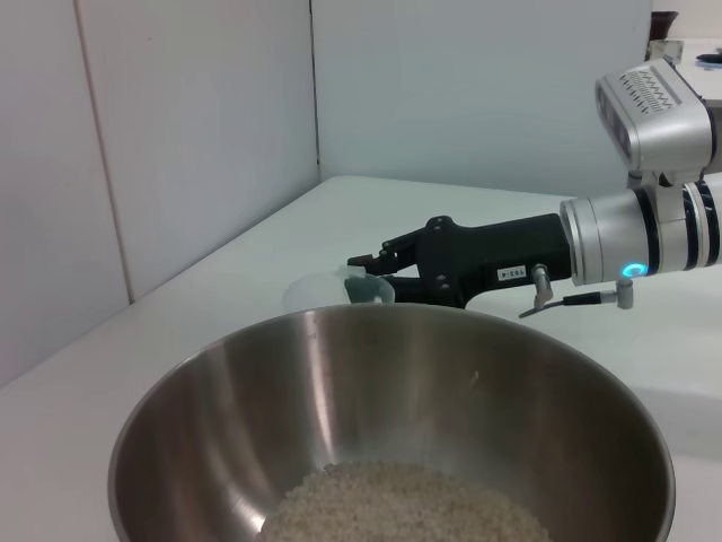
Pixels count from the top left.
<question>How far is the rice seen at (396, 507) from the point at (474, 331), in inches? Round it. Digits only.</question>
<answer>4</answer>
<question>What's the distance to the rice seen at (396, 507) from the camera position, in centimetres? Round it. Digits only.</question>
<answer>36</answer>
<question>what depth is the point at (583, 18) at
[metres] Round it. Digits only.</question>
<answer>0.77</answer>
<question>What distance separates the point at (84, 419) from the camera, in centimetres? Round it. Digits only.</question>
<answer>44</answer>
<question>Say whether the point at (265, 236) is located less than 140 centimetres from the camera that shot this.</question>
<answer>Yes</answer>
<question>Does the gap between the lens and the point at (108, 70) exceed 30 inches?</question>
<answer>No</answer>
